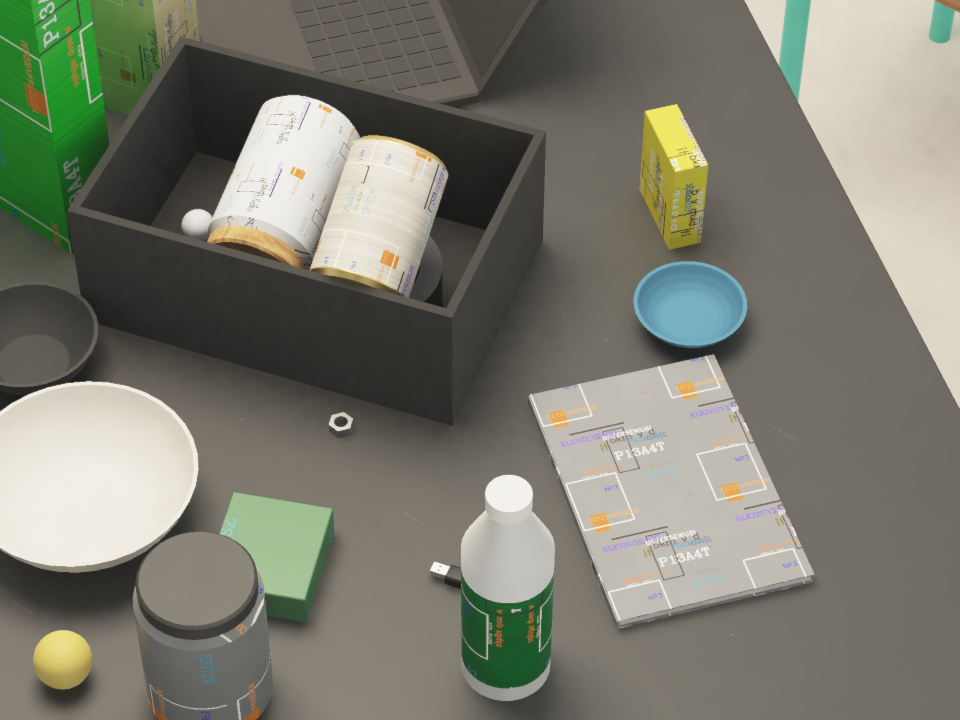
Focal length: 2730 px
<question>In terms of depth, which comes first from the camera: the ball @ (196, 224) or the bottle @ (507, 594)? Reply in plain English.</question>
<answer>The bottle sits closer.</answer>
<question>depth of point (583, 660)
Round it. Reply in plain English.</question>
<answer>I'd estimate 6 feet.</answer>
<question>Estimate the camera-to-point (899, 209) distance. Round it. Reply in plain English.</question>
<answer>Close to 11 feet.</answer>
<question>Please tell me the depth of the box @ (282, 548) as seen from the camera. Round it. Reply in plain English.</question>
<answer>6 feet from the camera.</answer>
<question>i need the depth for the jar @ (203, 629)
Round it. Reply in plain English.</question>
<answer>Roughly 6 feet.</answer>
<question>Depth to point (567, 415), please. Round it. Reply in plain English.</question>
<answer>Its depth is about 7 feet.</answer>
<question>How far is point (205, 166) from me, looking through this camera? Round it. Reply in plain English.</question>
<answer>I'd estimate 7 feet.</answer>
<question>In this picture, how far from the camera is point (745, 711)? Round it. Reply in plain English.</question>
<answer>6 feet or so.</answer>
